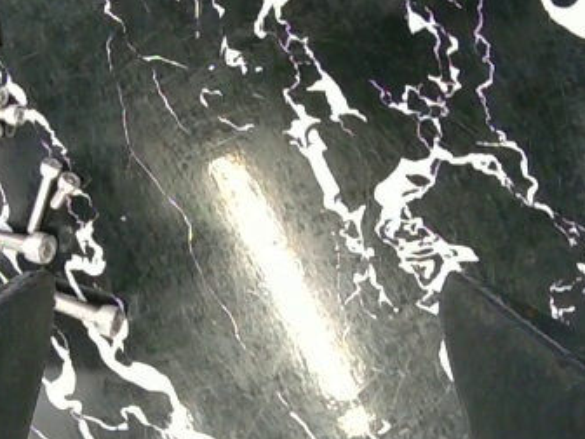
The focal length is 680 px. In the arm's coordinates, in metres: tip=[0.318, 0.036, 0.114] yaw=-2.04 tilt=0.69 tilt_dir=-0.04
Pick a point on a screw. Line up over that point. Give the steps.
Screw: at (33, 246)
Going straight down, the gripper lands at: (340, 185)
Error right in the picture ≈ -0.125 m
Error up in the picture ≈ -0.032 m
Picture right, in the arm's axes = (cos(yaw), sin(yaw)) = (cos(-2.04), sin(-2.04)) = (-0.452, -0.892)
Picture up, in the arm's axes = (-sin(yaw), cos(yaw)) = (0.892, -0.452)
Move = error right × picture right + error up × picture up = -0.125 × (-0.452, -0.892) + (-0.032) × (0.892, -0.452) = (0.028, 0.126) m
Goal = tip + move = (0.318, 0.036) + (0.028, 0.126) = (0.346, 0.162) m
Distance to move = √(0.028² + 0.126²) = 0.129 m
Lined up to begin with (within 0.02 m)? 0.129 ≥ 0.02, so no
